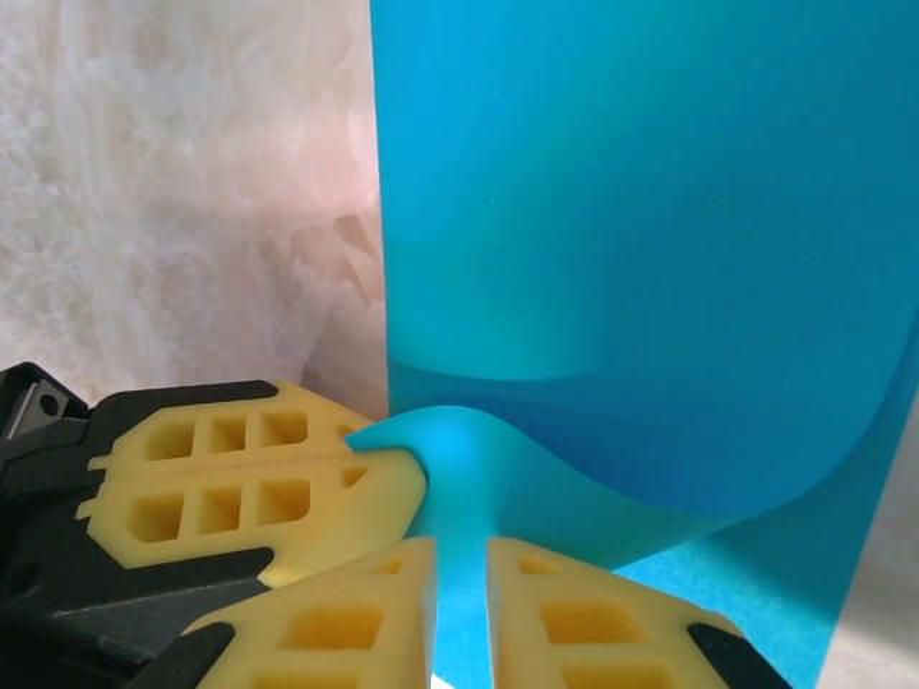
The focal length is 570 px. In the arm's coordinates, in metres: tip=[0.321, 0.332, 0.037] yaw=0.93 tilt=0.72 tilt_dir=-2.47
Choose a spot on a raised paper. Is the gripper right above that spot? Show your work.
Raised paper: pixel (632, 216)
Spot straight below the gripper: (535, 509)
Error right in the image: about 0.014 m
Error up in the image: about 0.057 m
Image right, in the arm's axes = (cos(yaw), sin(yaw)) = (cos(0.93), sin(0.93)) = (0.598, 0.802)
Image up, in the arm's axes = (-sin(yaw), cos(yaw)) = (-0.802, 0.598)
Move = error right * image right + error up * image up = 0.014 * (0.598, 0.802) + 0.057 * (-0.802, 0.598) = (-0.037, 0.045) m
Target = tip + move = (0.321, 0.332) + (-0.037, 0.045) = (0.284, 0.377) m
Length of the move = sqrt((-0.037)^2 + 0.045^2) = 0.058 m
Lined up (within 0.02 m)? 0.058 >= 0.02, so no
